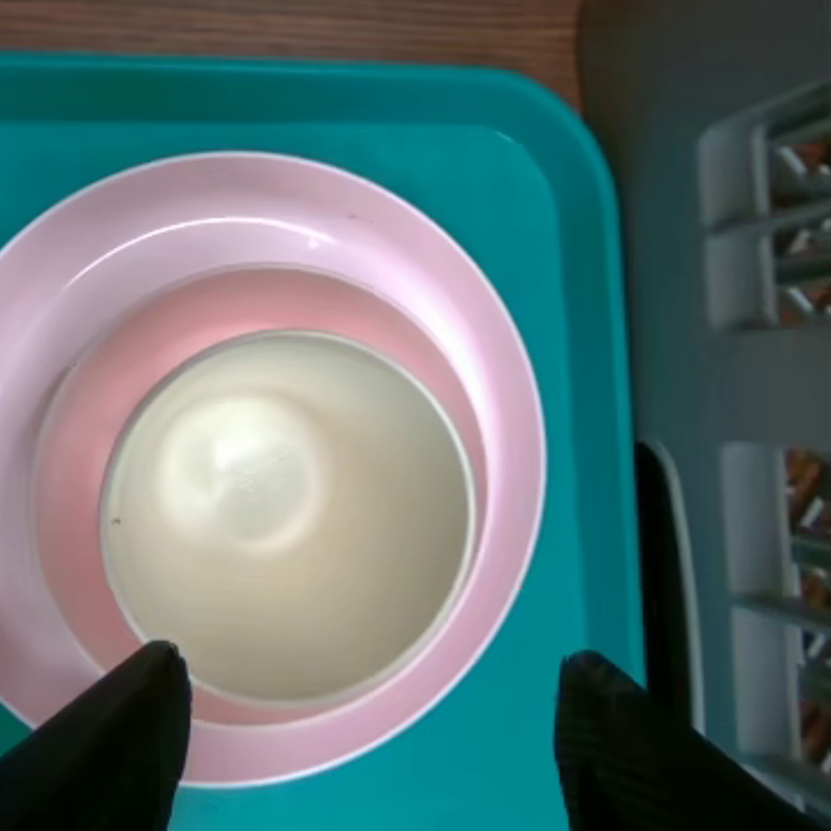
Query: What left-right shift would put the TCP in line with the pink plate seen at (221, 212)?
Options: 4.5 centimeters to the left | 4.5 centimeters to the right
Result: 4.5 centimeters to the left
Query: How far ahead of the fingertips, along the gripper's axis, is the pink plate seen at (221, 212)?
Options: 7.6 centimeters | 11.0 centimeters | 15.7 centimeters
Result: 15.7 centimeters
